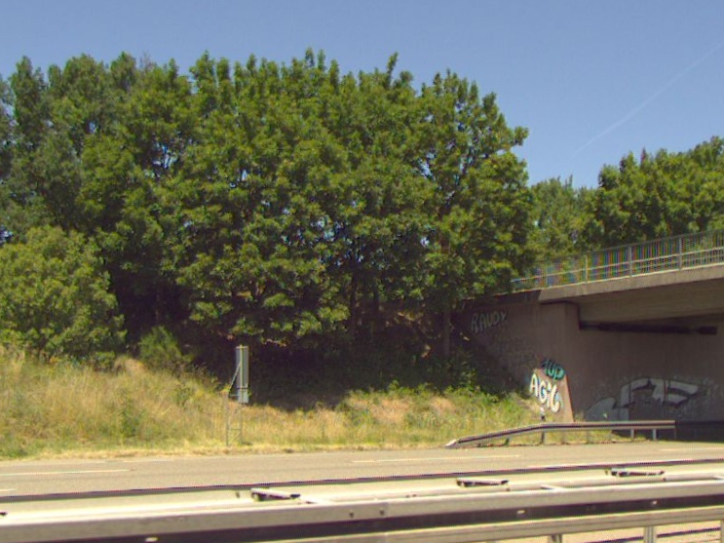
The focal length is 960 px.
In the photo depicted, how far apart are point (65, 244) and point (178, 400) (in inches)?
374

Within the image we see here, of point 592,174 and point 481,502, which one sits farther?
point 592,174

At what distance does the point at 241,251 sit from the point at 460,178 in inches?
441

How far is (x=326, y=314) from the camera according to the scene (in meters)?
37.4

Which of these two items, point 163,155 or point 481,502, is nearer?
point 481,502

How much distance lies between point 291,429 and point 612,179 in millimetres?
33140

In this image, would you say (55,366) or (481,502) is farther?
(55,366)

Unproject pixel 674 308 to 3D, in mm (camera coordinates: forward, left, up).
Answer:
(49902, -15606, -1882)

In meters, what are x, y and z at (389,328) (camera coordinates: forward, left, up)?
(46.64, -1.25, -2.63)

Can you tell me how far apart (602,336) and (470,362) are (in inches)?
249

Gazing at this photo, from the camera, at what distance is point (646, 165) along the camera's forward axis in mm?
55947

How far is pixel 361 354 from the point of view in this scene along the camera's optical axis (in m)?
42.8

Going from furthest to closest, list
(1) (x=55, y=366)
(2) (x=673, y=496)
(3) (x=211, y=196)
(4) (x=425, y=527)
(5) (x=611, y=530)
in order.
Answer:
1. (3) (x=211, y=196)
2. (1) (x=55, y=366)
3. (5) (x=611, y=530)
4. (2) (x=673, y=496)
5. (4) (x=425, y=527)

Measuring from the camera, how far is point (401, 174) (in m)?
40.4

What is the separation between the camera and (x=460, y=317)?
50.6 metres

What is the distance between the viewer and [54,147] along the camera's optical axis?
38.4m

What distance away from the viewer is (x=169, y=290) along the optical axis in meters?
43.9

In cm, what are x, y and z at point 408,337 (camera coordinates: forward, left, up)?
(4597, -215, -305)

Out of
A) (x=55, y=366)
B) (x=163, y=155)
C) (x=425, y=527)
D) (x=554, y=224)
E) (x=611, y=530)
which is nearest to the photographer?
(x=425, y=527)

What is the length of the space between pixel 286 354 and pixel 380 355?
4.60 m

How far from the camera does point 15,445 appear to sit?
983 inches

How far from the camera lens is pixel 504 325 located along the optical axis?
47577 mm

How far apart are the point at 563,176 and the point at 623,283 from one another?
126 feet
